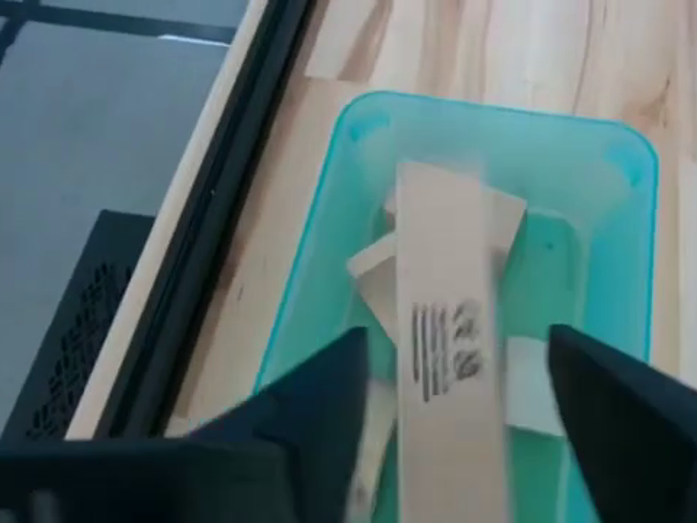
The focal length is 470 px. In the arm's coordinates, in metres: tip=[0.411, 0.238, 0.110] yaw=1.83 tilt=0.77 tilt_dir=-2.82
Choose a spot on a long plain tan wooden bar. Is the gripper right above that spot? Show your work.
Long plain tan wooden bar: at (446, 349)
Spot straight below the gripper: (454, 400)
Gap right in the image ≈ -0.003 m
Gap up in the image ≈ 0.020 m
Image right, in the arm's axes = (cos(yaw), sin(yaw)) = (cos(1.83), sin(1.83)) = (-0.256, 0.967)
Image up, in the arm's axes = (-sin(yaw), cos(yaw)) = (-0.967, -0.256)
Move = gap right · image right + gap up · image up = -0.003 · (-0.256, 0.967) + 0.020 · (-0.967, -0.256) = (-0.019, -0.008) m
Goal = tip + move = (0.411, 0.238) + (-0.019, -0.008) = (0.392, 0.230) m
Distance to move = √((-0.019)² + (-0.008)²) = 0.021 m
Lined up (within 0.02 m)? 0.021 ≥ 0.02, so no
